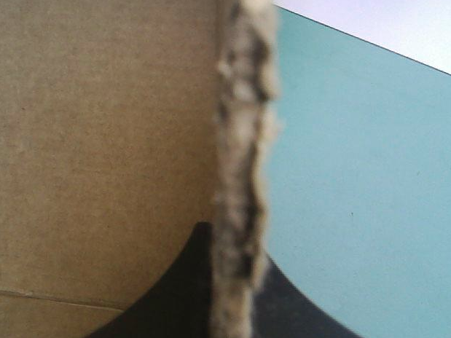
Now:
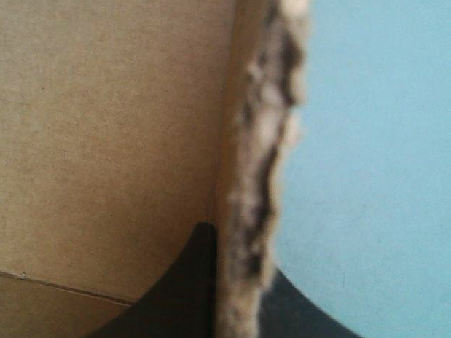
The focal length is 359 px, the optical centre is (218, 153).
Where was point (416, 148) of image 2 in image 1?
[287, 220]
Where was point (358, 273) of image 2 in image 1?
hidden
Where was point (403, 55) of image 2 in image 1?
[273, 159]
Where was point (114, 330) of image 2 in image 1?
on the gripper
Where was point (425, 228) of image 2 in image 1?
[299, 278]
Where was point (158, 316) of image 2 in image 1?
on the gripper
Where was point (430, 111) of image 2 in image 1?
[295, 194]
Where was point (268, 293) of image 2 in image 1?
on the gripper
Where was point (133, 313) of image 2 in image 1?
on the gripper
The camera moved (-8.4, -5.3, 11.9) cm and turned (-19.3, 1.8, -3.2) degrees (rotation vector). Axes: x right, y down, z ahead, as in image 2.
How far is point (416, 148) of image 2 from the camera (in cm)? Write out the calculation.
In image 1: (287, 220)
Lens distortion: small
With the camera's turn undone = (287, 220) rotated by (19.3, -1.8, 3.2) degrees = (274, 101)
Disparity in x = 274 − 416 = -142 px
Pixels from centre = 274 − 218 = 56 px
Depth = (focal length × move right − pixels from centre × move ahead) ÷ disparity = (359 × (-8.4) − 56 × 11.9) ÷ (-142) = (-3015.6 − 666.4) ÷ (-142) = -3682 ÷ (-142) = 25.9 cm
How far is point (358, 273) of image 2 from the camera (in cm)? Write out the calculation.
In image 1: hidden, so can't triangulate
Depth by eye ≈ 26.0 cm
